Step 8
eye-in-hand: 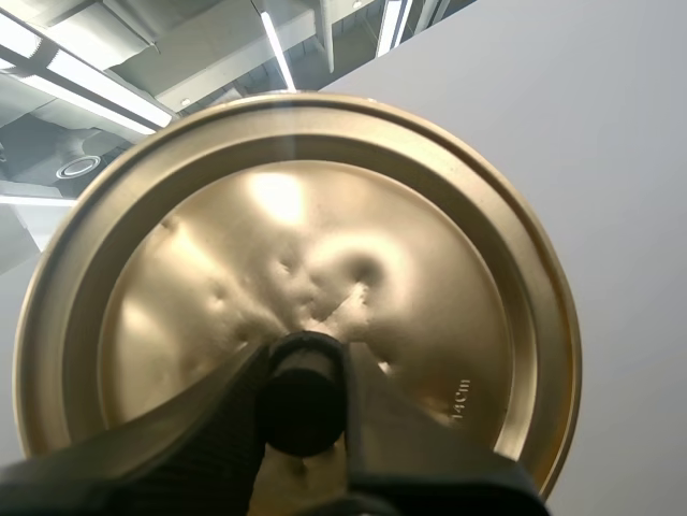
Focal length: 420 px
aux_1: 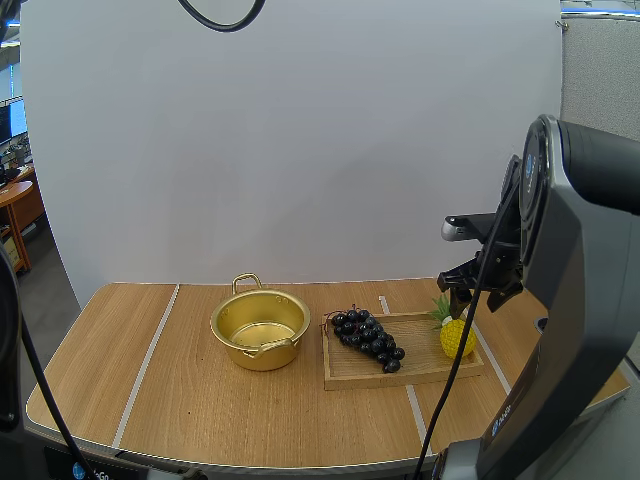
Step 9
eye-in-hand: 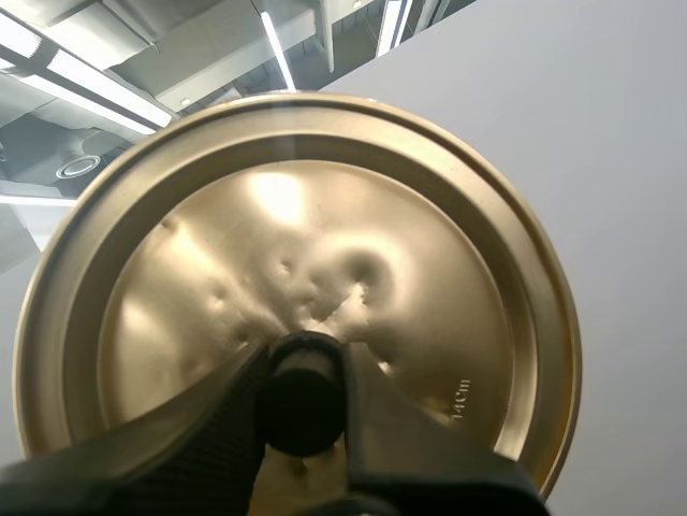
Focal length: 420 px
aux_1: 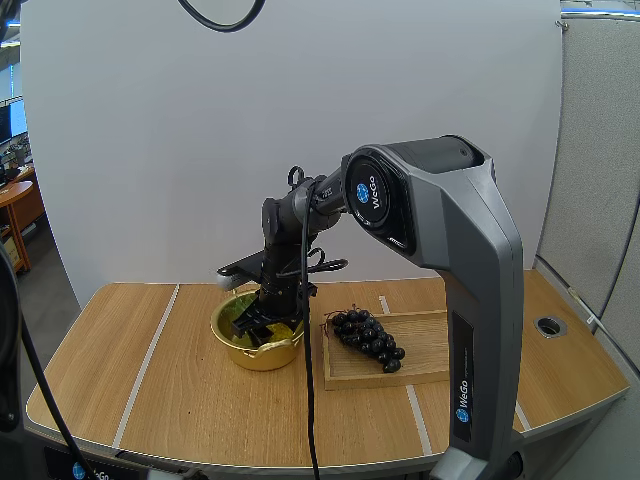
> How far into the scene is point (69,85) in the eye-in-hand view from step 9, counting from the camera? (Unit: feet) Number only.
5.4
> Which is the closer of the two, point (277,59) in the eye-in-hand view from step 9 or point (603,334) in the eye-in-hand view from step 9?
point (603,334) in the eye-in-hand view from step 9
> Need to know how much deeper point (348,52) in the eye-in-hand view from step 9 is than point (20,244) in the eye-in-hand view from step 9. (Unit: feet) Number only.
1.5
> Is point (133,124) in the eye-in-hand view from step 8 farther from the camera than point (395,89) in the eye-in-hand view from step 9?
yes
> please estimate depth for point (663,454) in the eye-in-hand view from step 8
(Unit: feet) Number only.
1.1
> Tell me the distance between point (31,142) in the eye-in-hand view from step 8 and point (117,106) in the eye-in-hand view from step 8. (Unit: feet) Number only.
2.2
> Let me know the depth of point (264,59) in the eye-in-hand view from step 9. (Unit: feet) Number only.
7.4
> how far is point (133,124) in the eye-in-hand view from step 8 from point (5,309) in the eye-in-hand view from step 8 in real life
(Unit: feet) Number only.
6.9
